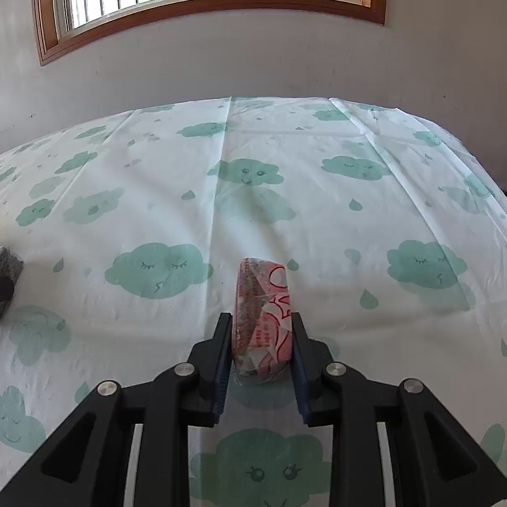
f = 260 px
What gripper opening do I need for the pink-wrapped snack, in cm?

2.3 cm

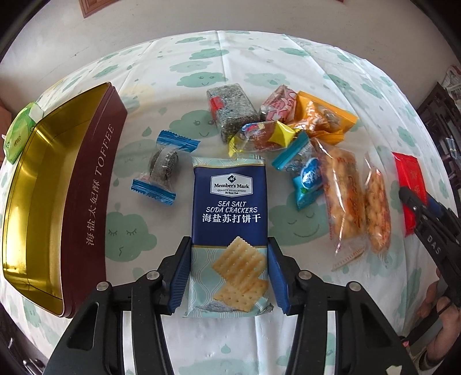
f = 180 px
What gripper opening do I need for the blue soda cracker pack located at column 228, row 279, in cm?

4.9 cm

